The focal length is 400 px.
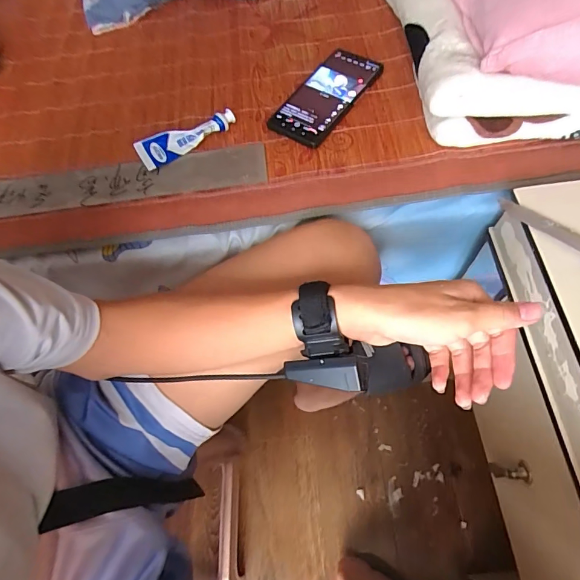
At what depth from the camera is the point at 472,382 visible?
330 mm

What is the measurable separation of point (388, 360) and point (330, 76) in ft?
1.742

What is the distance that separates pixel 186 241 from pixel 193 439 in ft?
0.751

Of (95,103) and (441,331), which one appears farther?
(95,103)

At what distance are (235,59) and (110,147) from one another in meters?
0.226

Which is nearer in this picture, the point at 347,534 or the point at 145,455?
the point at 145,455

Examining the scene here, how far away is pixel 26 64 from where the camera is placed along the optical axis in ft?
2.086

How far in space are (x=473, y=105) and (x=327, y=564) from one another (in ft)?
2.595

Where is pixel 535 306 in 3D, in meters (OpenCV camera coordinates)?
(0.190, 0.013, 0.309)

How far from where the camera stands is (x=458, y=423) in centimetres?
81.2

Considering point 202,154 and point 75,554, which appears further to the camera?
point 202,154

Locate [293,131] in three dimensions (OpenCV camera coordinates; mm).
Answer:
(5, -198, 496)

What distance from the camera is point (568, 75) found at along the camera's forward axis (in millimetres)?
380

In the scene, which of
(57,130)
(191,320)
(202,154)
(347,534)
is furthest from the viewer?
(347,534)

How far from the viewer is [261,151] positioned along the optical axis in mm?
493

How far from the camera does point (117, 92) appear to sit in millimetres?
572

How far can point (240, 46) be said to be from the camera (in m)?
0.597

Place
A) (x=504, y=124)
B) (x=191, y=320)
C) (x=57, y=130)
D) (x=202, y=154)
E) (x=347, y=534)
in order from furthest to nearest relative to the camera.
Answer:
(x=347, y=534)
(x=57, y=130)
(x=202, y=154)
(x=504, y=124)
(x=191, y=320)

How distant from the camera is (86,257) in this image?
1.533 feet

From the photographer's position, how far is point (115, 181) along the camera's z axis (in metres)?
0.488

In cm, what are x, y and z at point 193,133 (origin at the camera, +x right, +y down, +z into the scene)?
(-12.1, -19.5, 49.7)

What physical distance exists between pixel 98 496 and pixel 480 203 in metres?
0.504

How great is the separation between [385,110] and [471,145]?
0.381 feet
